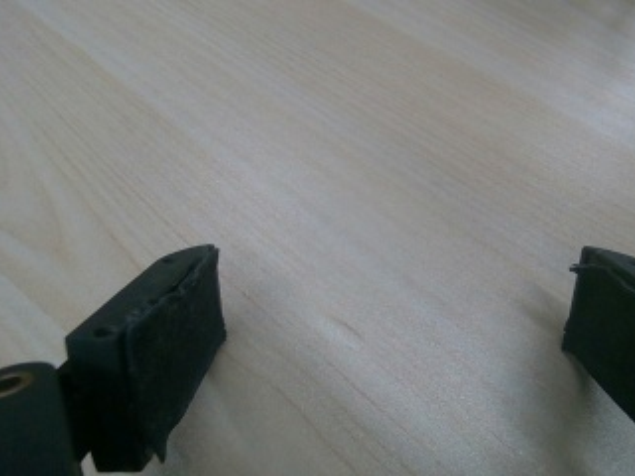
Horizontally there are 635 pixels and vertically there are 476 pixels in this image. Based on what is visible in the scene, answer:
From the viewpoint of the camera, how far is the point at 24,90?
0.150 m

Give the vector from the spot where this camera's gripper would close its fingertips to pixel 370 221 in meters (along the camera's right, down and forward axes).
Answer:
(-0.004, -0.011, 0.005)

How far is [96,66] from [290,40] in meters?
0.067

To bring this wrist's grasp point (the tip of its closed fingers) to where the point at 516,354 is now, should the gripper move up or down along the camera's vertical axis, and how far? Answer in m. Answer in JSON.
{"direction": "down", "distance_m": 0.021}

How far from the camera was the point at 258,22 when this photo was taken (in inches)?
6.29

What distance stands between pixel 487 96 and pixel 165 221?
10.5 cm

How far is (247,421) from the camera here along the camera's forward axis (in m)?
0.095

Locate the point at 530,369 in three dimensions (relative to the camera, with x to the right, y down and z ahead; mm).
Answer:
(49, 30, 94)

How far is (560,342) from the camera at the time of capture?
0.317 feet

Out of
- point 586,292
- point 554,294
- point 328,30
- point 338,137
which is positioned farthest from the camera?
point 328,30

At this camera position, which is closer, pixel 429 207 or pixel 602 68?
pixel 429 207

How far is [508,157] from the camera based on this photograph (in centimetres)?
12.3

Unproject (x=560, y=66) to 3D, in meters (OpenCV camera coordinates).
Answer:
(0.082, -0.058, 0.139)

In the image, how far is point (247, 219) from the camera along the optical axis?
0.119 m

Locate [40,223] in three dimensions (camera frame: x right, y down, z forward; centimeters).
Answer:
(-7.5, -0.4, 12.4)

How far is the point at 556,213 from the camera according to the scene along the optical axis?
0.369 ft

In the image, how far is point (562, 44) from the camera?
144 millimetres

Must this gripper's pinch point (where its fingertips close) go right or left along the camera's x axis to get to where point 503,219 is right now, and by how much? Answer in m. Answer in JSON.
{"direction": "right", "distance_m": 0.032}

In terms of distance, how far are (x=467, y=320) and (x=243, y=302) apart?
55 mm

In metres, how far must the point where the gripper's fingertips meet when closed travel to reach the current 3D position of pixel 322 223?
0.021

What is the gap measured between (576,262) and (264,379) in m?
0.083

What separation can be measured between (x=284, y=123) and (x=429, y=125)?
0.045m

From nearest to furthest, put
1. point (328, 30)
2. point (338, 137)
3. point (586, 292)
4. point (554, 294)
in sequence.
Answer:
point (586, 292)
point (554, 294)
point (338, 137)
point (328, 30)

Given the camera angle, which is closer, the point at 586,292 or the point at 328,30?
the point at 586,292

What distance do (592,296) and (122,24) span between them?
175 millimetres

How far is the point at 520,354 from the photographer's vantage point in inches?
3.79

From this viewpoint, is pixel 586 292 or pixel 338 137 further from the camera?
pixel 338 137
